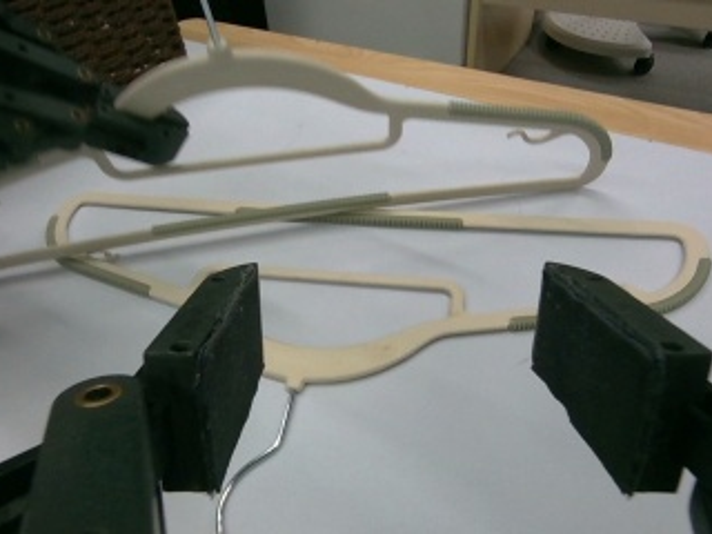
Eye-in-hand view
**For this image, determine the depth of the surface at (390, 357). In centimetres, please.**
23.6 centimetres.

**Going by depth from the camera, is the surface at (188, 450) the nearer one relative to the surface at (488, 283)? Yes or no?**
Yes.

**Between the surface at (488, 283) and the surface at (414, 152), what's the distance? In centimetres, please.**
13.6 centimetres.

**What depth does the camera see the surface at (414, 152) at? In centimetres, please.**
36.1 centimetres.

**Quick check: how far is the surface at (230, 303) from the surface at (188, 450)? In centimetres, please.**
2.5 centimetres.

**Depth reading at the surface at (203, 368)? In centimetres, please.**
7.1 centimetres.

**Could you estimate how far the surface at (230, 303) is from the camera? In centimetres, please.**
8.6 centimetres.

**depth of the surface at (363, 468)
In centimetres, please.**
20.4 centimetres.

